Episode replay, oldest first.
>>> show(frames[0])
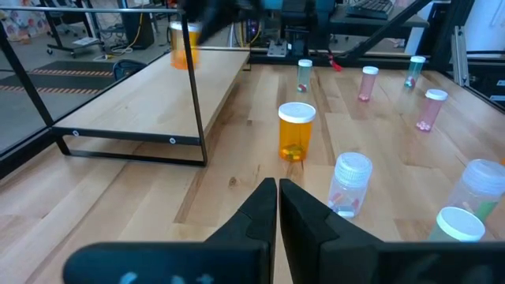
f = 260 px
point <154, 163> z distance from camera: 12 in
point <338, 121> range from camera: 15 in
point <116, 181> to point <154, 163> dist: 2 in
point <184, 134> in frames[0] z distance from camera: 12 in
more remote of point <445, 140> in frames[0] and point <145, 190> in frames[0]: point <445, 140> in frames[0]
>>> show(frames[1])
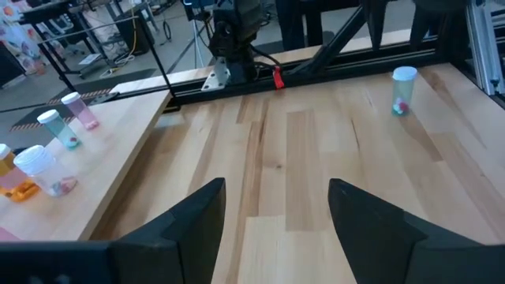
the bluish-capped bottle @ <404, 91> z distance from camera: 13 in
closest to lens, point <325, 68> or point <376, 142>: point <376, 142>
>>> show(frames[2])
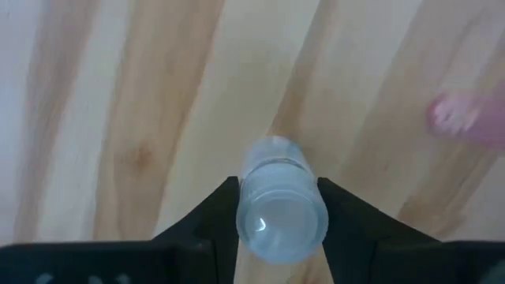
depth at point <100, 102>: 6 in
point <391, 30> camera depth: 6 in
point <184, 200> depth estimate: 7 in
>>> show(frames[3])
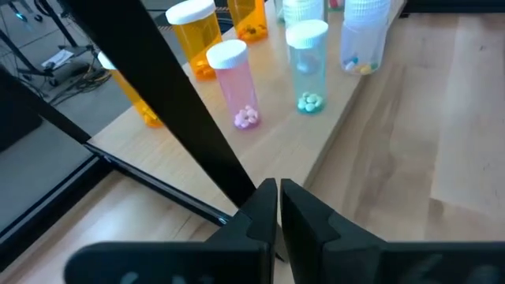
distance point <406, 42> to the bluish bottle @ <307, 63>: 8 in
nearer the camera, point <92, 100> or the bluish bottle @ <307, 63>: the bluish bottle @ <307, 63>
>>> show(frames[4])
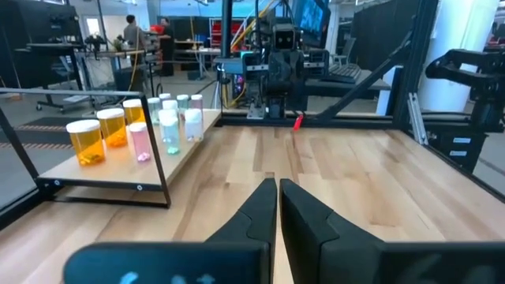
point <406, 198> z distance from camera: 14 in
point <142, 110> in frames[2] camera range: 6 in
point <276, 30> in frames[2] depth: 6 in
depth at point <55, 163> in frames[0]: 12 in
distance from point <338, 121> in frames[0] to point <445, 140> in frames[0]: 6 in
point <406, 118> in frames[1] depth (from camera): 14 in
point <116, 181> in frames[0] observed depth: 11 in
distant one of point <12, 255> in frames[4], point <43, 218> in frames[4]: point <43, 218> in frames[4]
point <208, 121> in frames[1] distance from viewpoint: 18 in
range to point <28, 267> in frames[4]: 10 in
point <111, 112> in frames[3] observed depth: 74 in
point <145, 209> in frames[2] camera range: 7 in
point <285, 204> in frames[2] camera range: 3 in
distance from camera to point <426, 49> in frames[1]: 18 in
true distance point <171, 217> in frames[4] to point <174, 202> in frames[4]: 1 in
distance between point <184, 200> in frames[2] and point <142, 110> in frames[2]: 3 in
